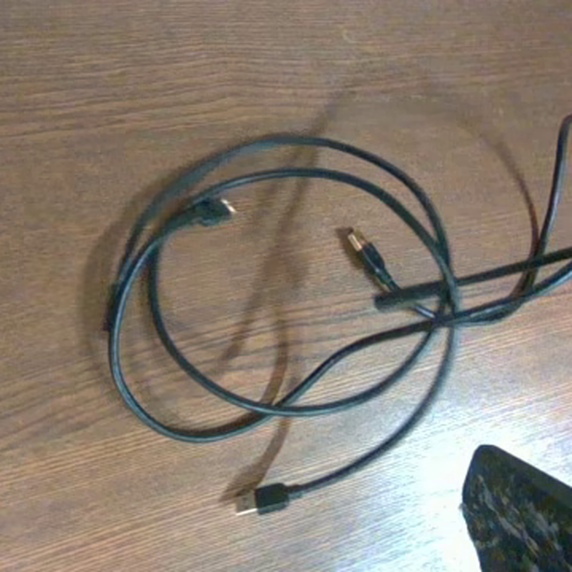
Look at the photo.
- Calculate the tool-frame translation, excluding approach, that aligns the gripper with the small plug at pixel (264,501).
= right 0.022 m, then down 0.182 m
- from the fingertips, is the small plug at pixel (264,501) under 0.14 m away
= no
